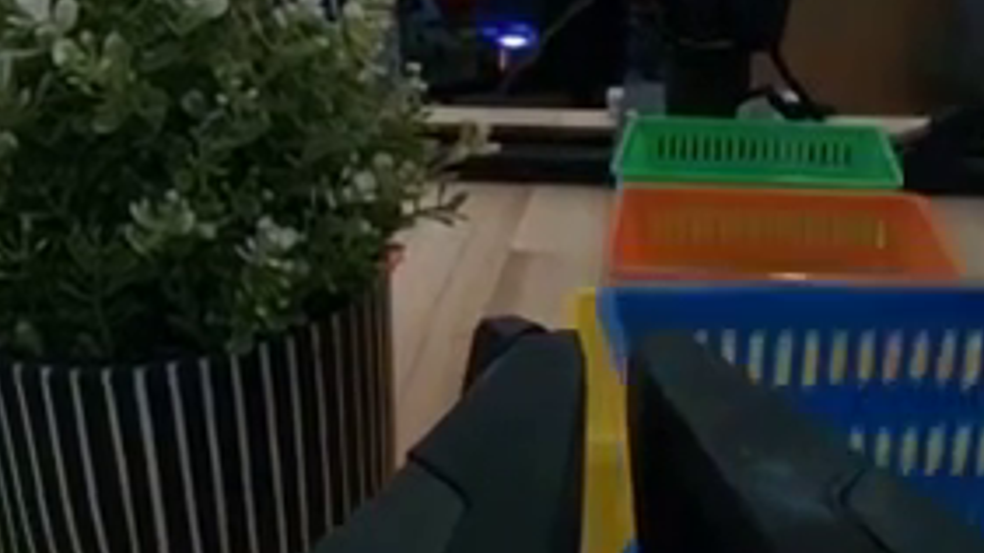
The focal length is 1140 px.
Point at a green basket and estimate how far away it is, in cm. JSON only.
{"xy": [677, 152], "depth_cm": 66.5}
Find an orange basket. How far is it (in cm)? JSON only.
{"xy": [695, 229], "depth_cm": 57.8}
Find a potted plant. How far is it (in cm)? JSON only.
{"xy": [141, 187], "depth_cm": 27.4}
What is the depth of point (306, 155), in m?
0.29
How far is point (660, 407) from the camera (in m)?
0.09
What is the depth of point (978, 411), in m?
0.30
